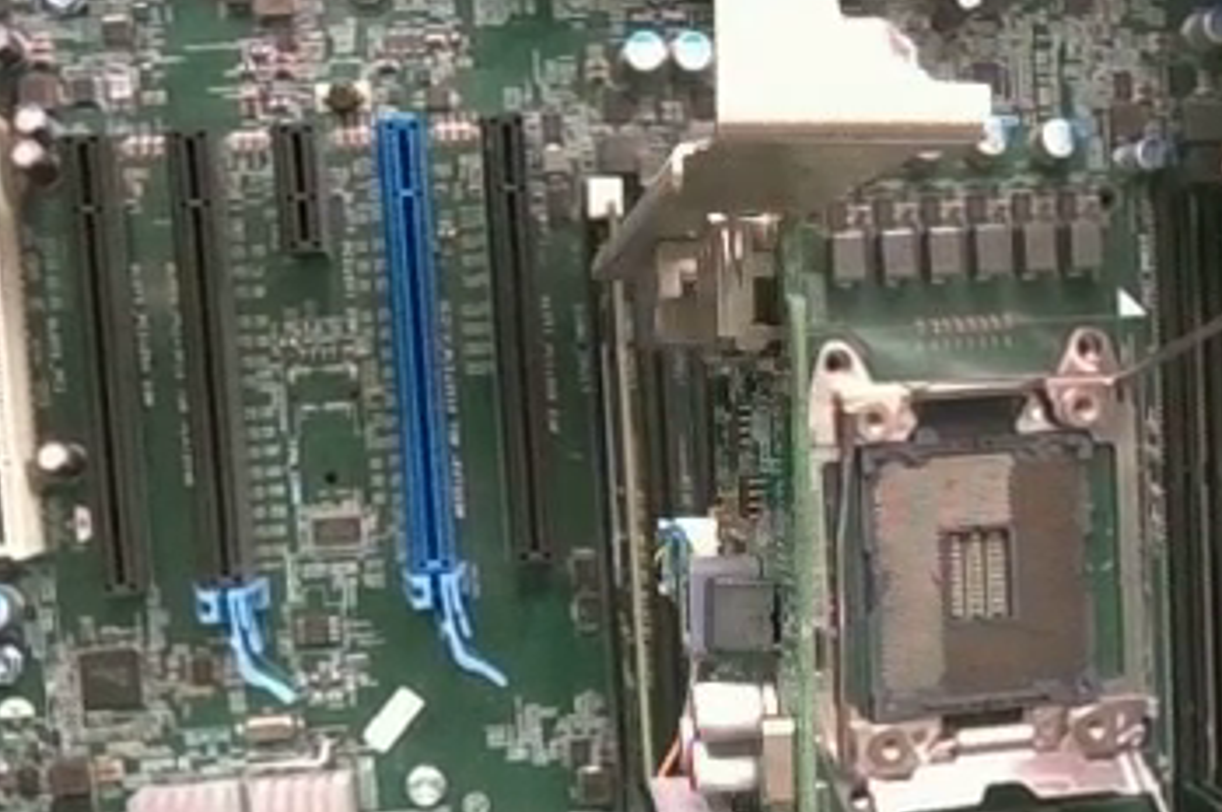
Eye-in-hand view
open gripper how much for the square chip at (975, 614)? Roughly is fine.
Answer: roughly 2 inches
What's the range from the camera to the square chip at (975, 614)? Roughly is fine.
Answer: roughly 12 inches
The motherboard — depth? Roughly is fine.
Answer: roughly 11 inches
